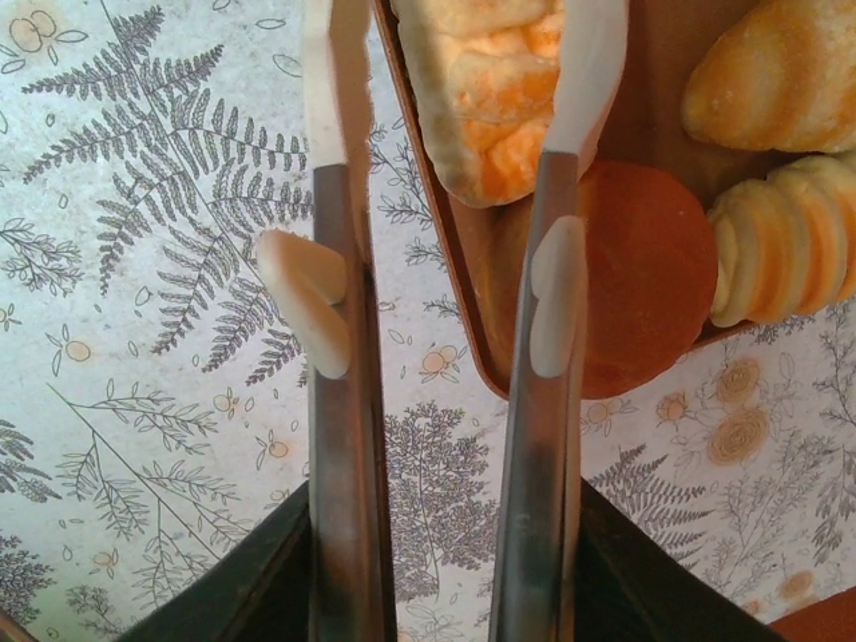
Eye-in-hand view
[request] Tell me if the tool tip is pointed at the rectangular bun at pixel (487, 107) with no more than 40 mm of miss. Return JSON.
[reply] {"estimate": false}
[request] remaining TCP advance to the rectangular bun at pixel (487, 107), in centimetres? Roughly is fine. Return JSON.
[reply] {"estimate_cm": 8}
